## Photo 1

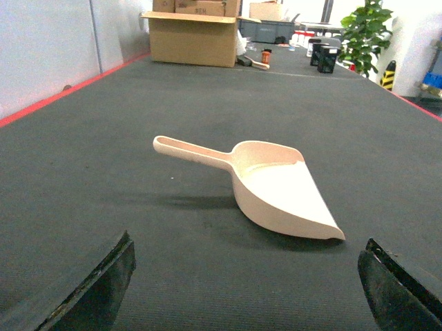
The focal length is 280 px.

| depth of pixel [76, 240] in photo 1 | 376 mm |
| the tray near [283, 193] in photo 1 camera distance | 495 mm |
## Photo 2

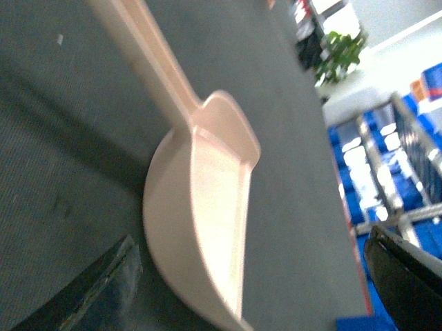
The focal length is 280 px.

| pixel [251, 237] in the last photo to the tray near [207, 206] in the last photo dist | 100 mm |
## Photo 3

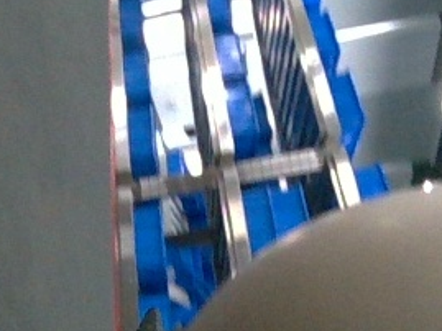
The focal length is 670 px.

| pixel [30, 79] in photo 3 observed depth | 622 mm |
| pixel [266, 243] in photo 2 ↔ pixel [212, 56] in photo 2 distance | 336 mm |
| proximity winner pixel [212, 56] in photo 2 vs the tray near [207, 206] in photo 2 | the tray near [207, 206] in photo 2 |
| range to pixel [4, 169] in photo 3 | 510 mm |
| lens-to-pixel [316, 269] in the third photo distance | 84 mm |
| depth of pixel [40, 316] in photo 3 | 536 mm |
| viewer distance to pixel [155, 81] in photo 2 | 184 mm |
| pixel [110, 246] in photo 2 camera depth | 202 mm |
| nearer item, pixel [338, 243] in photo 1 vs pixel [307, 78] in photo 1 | pixel [338, 243] in photo 1 |
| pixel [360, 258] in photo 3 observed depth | 84 mm |
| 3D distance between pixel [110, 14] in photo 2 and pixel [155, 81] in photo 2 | 45 mm |
